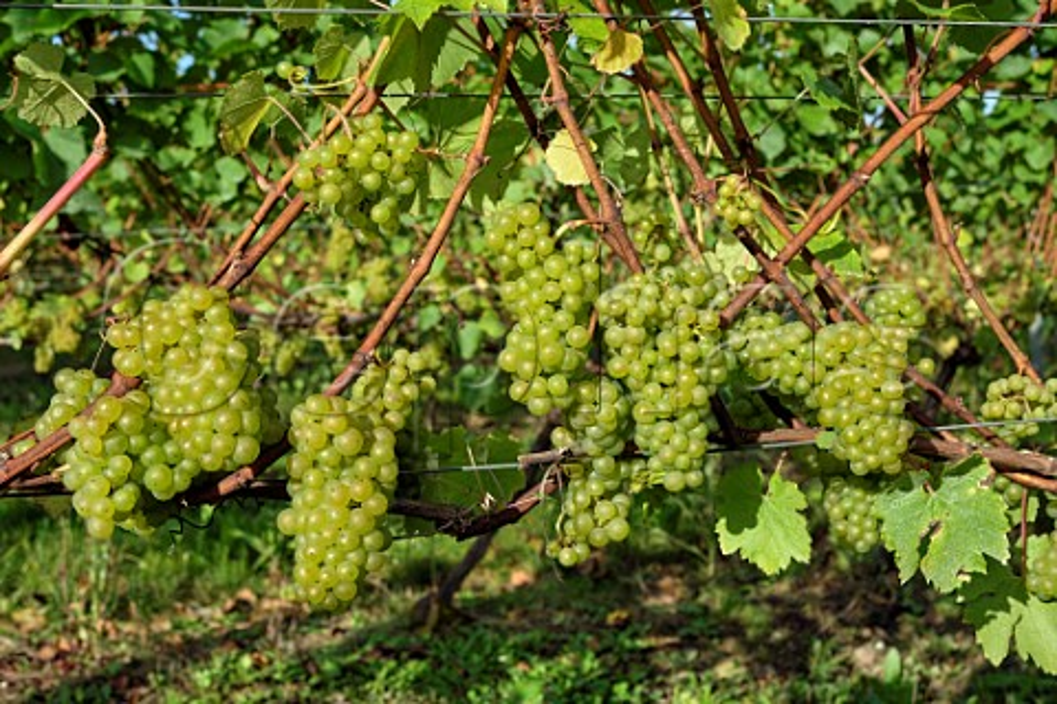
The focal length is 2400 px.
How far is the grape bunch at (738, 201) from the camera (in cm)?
174.7
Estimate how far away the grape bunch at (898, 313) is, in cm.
181.2
